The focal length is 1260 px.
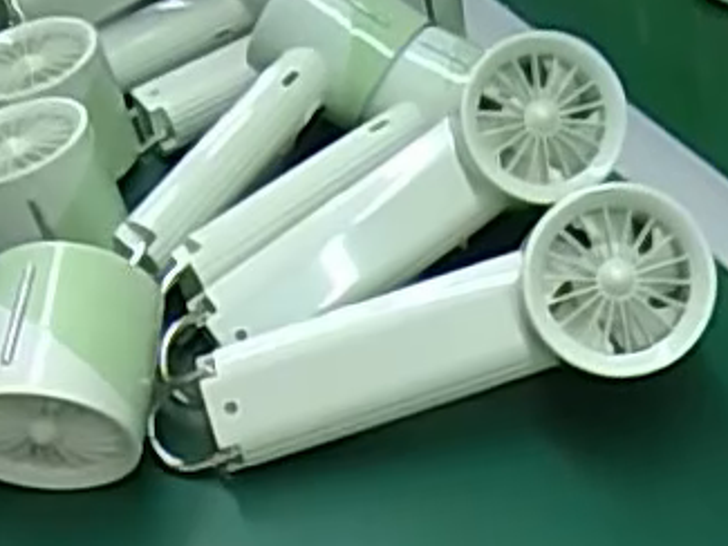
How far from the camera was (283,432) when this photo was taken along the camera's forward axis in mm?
429

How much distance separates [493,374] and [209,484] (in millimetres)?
104

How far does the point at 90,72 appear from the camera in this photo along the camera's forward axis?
22.11 inches

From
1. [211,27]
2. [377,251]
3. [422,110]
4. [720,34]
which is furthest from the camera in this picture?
[720,34]

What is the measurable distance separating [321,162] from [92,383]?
0.150 meters

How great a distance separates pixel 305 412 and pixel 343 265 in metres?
0.064

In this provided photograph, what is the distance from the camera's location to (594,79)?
1.502ft

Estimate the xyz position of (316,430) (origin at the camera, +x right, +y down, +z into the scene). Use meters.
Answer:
(-0.016, 0.053, 0.430)

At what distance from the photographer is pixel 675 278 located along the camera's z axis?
414mm

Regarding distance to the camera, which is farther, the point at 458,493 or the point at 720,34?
the point at 720,34

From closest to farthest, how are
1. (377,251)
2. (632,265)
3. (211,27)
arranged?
(632,265) → (377,251) → (211,27)

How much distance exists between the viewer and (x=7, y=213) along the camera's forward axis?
19.56 inches

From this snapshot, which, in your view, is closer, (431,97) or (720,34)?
(431,97)

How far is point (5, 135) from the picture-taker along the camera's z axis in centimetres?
51.3

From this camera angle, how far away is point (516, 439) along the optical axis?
44.6 cm

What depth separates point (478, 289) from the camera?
0.431 meters

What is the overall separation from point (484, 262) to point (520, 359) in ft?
0.116

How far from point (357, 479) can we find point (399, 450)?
0.018 meters

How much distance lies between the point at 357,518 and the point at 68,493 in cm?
10.1

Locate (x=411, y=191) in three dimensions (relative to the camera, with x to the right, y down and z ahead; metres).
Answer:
(0.018, -0.030, 0.466)

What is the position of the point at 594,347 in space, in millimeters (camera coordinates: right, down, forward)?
(77, 25, 421)

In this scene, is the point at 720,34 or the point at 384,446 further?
the point at 720,34

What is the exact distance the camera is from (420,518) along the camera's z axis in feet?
1.396
